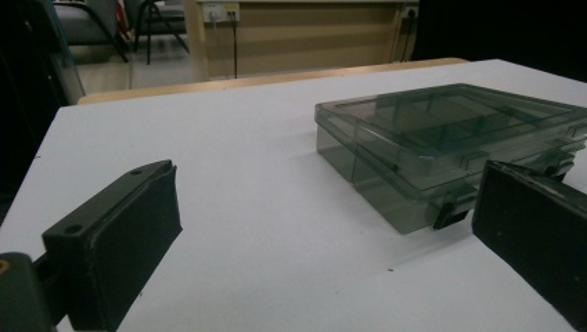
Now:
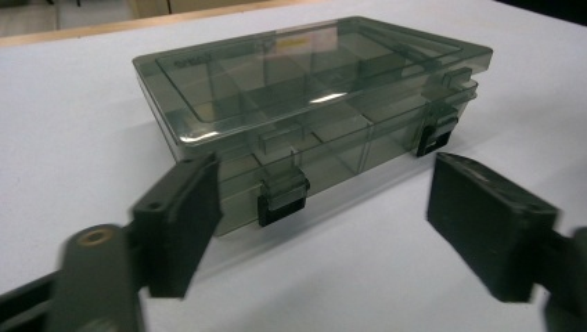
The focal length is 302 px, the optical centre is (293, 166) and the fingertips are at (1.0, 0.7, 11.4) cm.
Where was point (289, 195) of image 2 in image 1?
[466, 205]
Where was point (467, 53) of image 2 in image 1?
[579, 114]
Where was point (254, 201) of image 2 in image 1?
[430, 209]
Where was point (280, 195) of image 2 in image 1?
[462, 203]
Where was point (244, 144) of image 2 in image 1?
[453, 162]
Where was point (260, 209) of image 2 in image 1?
[443, 214]
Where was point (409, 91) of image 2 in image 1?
[530, 141]
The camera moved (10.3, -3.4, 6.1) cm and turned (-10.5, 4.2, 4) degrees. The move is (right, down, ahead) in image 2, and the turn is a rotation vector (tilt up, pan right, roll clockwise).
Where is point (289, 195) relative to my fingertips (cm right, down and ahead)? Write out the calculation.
Same point in image 1: (466, 205)
Lens distortion: small
With the camera's turn undone = (466, 205) rotated by (10.5, -4.2, -4) degrees = (438, 138)
Disparity in x = 438 - 289 = 149 px
Pixels from centre = 438 - 293 = 145 px
Depth = (focal length * move right - pixels from centre * move ahead) / disparity = (302 * 10.3 - 145 * 6.1) / 149 = (3110.6 - 884.5) / 149 = 2226.1 / 149 = 14.9 cm
Right of the camera = (x - centre x) * depth / focal length = (289 - 293) * 14.9 / 302 = -0.2 cm
Down from the camera = (y - centre y) * depth / focal length = (195 - 166) * 14.9 / 302 = 1.4 cm
Offset = (right, down, depth) - fingertips = (-0.2, 1.4, 14.9) - (1.0, 0.7, 11.4) = (-1.2, 0.7, 3.5) cm
Would the fingertips close on that exact spot? no
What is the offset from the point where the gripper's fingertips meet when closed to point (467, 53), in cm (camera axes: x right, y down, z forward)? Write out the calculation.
Same point in image 1: (579, 114)
Lens distortion: small
With the camera's turn undone = (579, 114) rotated by (10.5, -4.2, -4) degrees = (547, 41)
Disparity in x = 547 - 467 = 80 px
Pixels from centre = 547 - 293 = 254 px
Depth = (focal length * move right - pixels from centre * move ahead) / disparity = (302 * 10.3 - 254 * 6.1) / 80 = (3110.6 - 1549.4) / 80 = 1561.2 / 80 = 19.5 cm
Right of the camera: about 11.4 cm
Down from the camera: about -7.4 cm
Offset = (right, down, depth) - fingertips = (11.4, -7.4, 19.5) - (1.0, 0.7, 11.4) = (10.4, -8.1, 8.1) cm
Would the fingertips close on that exact spot? no
